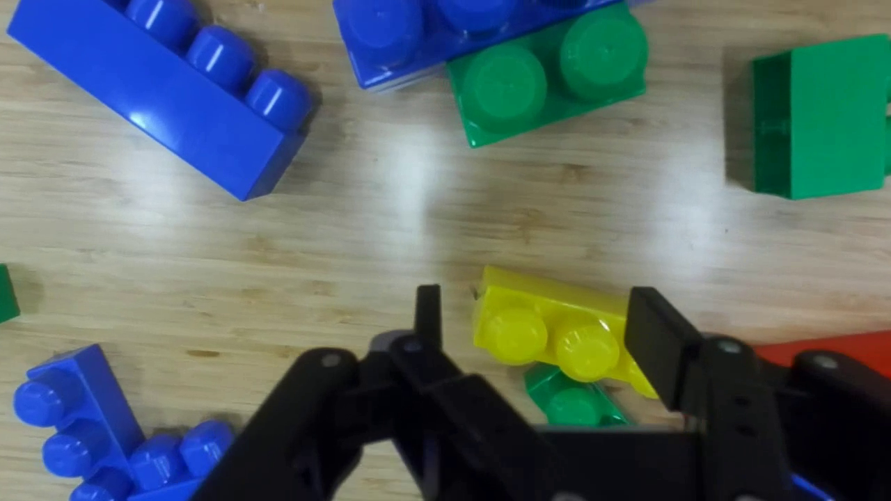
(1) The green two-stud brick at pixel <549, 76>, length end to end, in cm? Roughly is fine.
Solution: 6
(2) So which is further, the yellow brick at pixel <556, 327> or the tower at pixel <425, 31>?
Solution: yellow brick
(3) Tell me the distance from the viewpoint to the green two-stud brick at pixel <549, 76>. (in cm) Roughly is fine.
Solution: 16
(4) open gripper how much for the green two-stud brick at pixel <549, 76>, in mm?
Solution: 29
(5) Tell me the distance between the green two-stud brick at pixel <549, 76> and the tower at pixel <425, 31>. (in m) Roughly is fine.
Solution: 0.04
